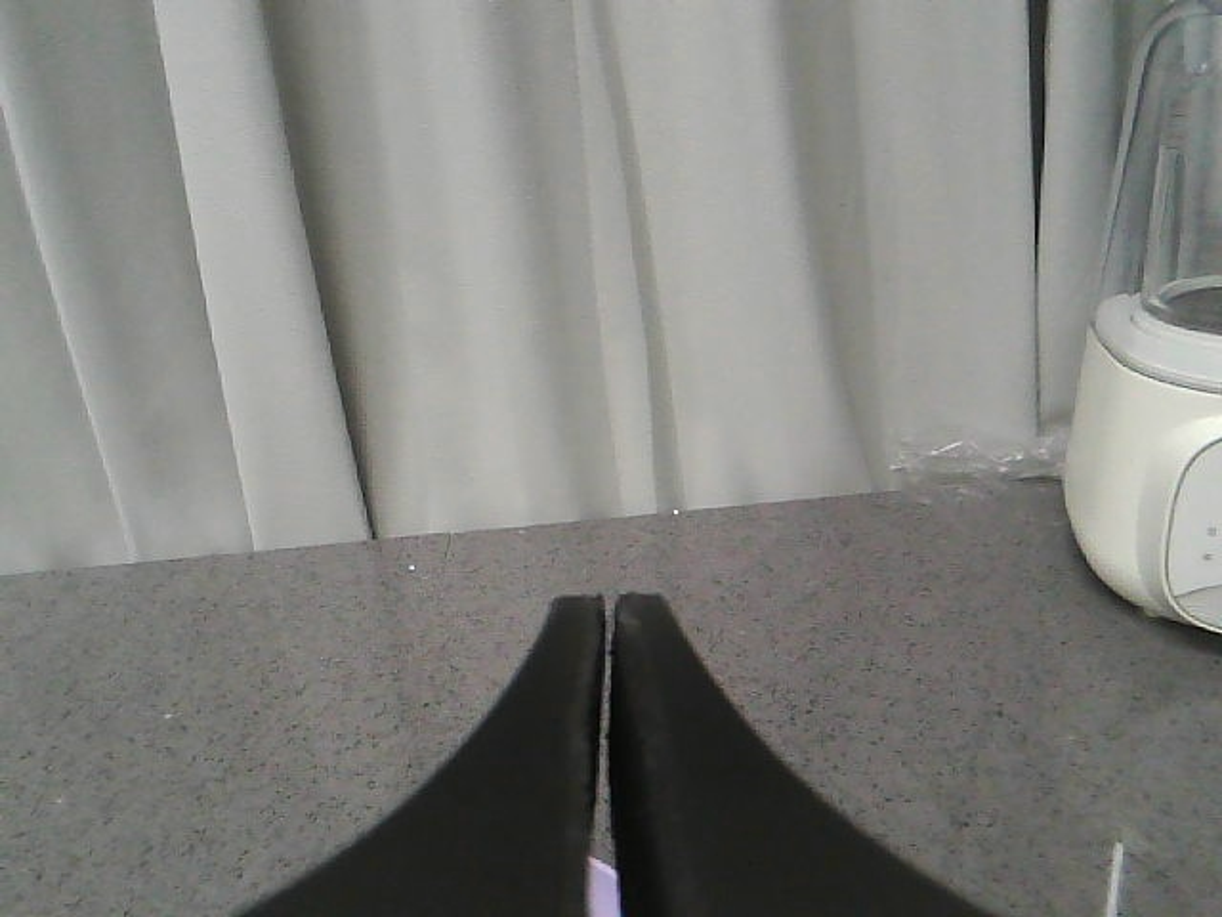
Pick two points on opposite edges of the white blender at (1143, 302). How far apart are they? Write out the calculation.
Real size ≈ 33.7 cm
Opposite edges: (1143, 42), (1143, 606)
Size in pixels = 606 − 42 = 564 px
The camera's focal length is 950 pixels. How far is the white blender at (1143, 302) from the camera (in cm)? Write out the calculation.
Depth = focal length × real size ÷ size in pixels = 950 × 33.7 ÷ 564 = 56.8 cm
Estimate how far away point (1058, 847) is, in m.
0.45
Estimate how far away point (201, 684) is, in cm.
62.2
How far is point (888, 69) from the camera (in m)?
0.68
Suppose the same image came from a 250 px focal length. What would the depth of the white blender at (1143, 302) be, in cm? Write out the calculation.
Depth = focal length × real size ÷ size in pixels = 250 × 33.7 ÷ 564 = 14.9 cm
